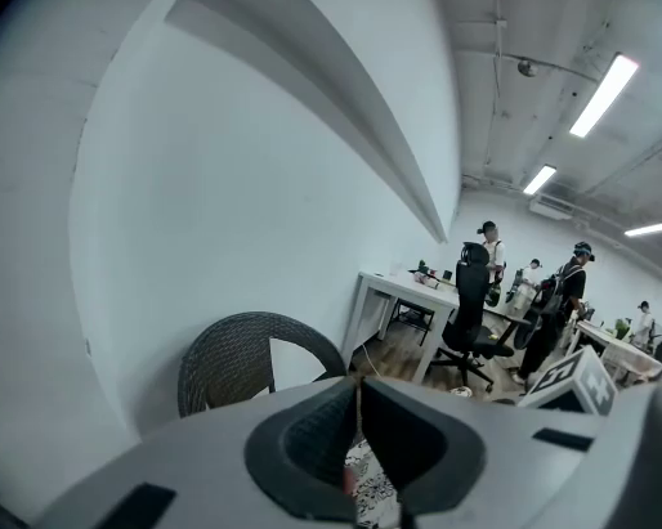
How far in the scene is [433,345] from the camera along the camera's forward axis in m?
0.92

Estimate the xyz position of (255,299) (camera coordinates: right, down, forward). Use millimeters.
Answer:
(-246, 110, 613)

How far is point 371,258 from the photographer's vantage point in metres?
1.25

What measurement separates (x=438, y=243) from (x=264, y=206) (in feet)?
13.53

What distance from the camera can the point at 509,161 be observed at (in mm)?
2587

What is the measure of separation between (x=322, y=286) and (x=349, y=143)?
2.106 ft

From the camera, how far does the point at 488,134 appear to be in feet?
7.06

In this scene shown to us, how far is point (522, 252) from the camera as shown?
3.28m

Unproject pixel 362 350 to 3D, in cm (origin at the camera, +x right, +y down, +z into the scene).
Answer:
(26.5, 75.1, 157.5)

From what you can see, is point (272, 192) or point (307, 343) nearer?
point (272, 192)

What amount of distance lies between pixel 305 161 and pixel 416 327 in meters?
2.26

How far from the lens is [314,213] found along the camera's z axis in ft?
2.39

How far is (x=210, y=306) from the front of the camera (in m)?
0.49

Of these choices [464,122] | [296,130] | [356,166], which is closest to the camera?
[296,130]

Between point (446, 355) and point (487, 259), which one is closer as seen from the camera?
point (487, 259)

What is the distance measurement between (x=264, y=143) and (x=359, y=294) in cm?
93.2

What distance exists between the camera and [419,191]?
1.49 m

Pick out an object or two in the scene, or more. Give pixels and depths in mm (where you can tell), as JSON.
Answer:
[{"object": "chair", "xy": [244, 358], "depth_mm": 503}, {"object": "cushion", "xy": [374, 496]}]
